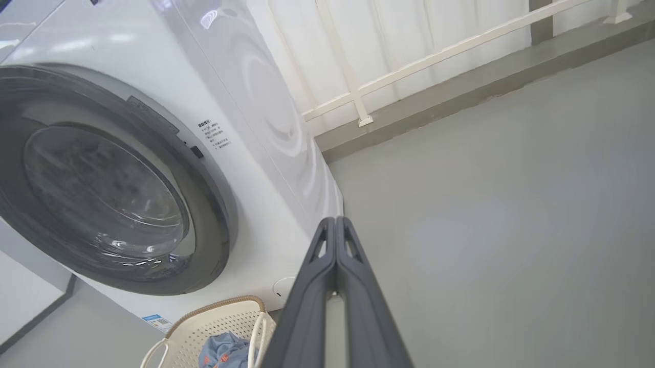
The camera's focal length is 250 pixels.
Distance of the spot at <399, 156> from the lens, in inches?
40.6 inches.

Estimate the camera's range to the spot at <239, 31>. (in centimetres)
50.3 centimetres.

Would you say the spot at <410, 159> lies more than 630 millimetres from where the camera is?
Yes.

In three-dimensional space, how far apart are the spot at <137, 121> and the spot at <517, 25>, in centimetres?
136.6 centimetres.

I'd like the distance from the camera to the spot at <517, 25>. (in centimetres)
100.2 centimetres.

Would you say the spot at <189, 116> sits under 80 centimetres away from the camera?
Yes.

